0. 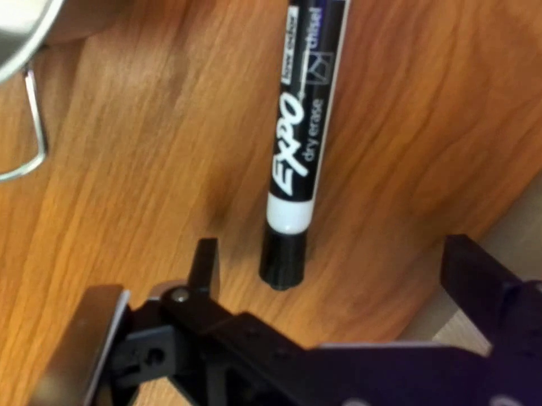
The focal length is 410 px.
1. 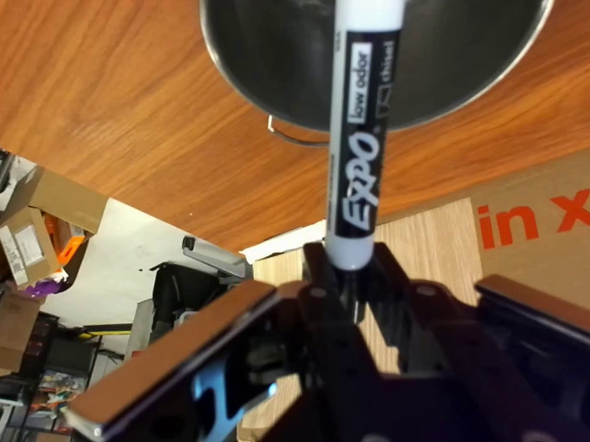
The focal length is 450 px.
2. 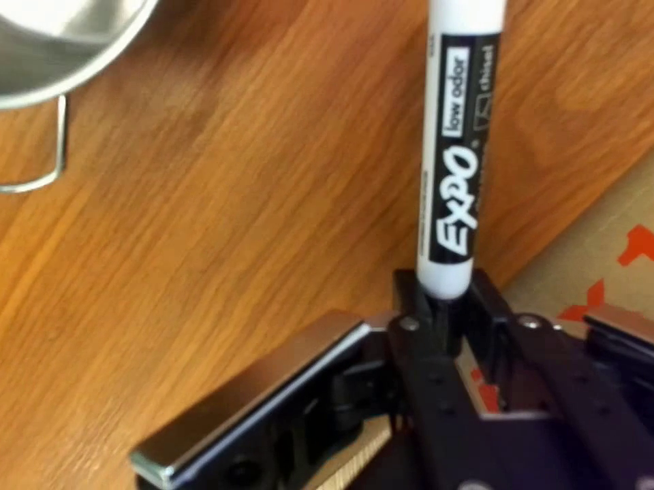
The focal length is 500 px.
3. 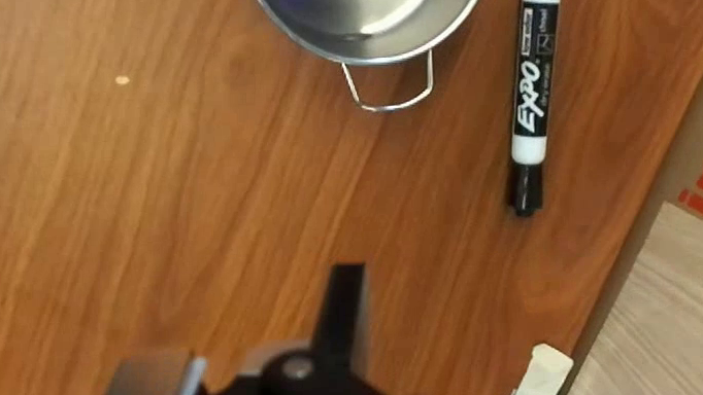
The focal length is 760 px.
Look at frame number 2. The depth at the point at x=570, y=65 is 6.2 in.
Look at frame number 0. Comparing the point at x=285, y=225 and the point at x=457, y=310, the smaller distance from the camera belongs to the point at x=285, y=225.
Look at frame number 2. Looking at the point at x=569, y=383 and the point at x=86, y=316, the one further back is the point at x=86, y=316.
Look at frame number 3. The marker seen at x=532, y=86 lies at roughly 13.6 in from the camera.
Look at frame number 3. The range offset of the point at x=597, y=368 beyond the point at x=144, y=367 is 11.1 in.
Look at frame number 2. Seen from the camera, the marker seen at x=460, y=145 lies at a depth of 4.9 in.
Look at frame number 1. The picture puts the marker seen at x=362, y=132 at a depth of 5.1 in.
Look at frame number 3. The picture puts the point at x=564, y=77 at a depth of 14.2 in.
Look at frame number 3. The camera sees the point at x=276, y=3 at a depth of 12.8 in.
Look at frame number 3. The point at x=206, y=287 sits 14.7 in from the camera.
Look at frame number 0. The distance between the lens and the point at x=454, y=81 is 5.3 in.
